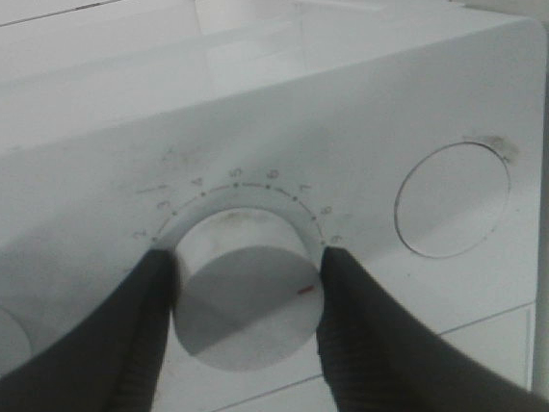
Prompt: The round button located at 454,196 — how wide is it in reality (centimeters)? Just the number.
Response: 3.6

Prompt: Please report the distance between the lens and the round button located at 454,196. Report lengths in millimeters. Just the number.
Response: 139

